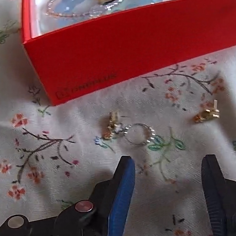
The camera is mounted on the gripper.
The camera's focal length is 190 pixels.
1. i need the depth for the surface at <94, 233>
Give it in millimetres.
Approx. 74 mm
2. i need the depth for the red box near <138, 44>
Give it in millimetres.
Approx. 135 mm
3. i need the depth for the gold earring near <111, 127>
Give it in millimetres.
Approx. 147 mm
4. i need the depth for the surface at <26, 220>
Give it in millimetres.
Approx. 78 mm
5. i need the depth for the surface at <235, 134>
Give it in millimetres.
Approx. 135 mm
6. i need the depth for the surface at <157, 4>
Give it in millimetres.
Approx. 113 mm
